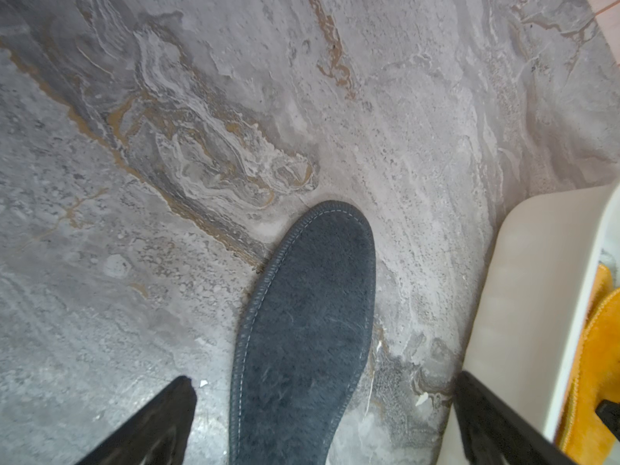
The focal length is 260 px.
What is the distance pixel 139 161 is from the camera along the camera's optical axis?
0.416ft

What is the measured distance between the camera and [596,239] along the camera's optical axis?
0.13 metres

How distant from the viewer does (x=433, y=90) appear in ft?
0.59

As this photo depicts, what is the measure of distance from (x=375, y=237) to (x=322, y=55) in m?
0.11

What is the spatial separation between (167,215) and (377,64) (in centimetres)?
14.8

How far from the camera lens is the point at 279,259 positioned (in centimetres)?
14.8

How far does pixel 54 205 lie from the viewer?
11.8 centimetres

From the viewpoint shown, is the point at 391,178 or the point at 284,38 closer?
the point at 284,38

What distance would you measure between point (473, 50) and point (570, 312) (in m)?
0.18

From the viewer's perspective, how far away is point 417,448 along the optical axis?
194 millimetres

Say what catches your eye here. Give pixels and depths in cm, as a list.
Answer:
- grey insole [305,321]: 15.2 cm

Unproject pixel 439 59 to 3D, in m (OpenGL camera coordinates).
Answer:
(0.091, 0.113, -0.179)

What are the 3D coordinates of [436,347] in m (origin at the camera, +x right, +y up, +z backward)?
(0.097, -0.083, -0.193)

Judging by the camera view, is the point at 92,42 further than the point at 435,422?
No

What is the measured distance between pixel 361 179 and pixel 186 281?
0.373 feet

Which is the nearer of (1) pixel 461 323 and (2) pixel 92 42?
(2) pixel 92 42

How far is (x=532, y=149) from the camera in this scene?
21.7cm

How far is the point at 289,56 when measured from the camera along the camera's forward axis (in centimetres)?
14.6
